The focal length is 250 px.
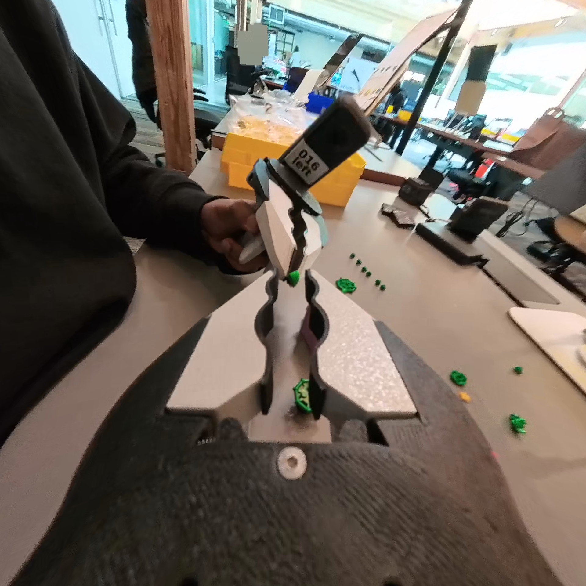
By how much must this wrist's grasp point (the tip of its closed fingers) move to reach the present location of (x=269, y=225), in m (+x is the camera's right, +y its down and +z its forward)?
(-0.016, -0.033, 0.018)

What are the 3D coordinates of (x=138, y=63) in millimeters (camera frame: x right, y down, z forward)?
(-1015, -1513, 1617)

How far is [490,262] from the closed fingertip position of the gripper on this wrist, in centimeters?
55.1

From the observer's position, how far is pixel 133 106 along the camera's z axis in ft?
12.093

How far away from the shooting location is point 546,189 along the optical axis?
35.5 centimetres

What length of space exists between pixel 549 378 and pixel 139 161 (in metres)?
0.595

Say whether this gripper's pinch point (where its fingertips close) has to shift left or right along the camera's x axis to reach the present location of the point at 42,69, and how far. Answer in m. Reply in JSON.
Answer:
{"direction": "left", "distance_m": 0.200}

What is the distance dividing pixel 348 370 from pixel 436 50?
706.4cm

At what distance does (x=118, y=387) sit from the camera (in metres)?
0.193

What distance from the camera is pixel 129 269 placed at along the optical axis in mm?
253

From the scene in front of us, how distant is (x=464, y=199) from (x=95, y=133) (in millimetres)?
3401

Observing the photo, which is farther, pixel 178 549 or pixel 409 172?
pixel 409 172

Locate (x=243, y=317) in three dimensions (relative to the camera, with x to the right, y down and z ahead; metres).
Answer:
(-0.019, 0.009, 0.094)

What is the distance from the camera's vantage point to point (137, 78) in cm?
166.1

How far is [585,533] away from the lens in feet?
0.601

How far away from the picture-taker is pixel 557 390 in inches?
11.16

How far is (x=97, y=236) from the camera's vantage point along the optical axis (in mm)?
224

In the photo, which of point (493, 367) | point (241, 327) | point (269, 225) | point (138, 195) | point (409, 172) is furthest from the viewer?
point (409, 172)

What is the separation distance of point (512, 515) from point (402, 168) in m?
1.050

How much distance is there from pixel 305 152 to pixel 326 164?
0.023m

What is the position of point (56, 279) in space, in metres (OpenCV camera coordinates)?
(-0.179, -0.011, 0.186)

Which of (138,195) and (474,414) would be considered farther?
(138,195)

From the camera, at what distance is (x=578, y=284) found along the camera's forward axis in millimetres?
2203

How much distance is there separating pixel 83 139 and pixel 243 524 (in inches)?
12.85

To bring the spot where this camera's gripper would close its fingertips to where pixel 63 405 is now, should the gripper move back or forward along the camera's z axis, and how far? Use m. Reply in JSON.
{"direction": "forward", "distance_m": 0.024}

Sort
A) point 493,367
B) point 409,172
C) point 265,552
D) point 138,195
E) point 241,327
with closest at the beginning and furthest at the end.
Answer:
1. point 265,552
2. point 241,327
3. point 493,367
4. point 138,195
5. point 409,172

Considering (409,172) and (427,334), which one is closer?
(427,334)
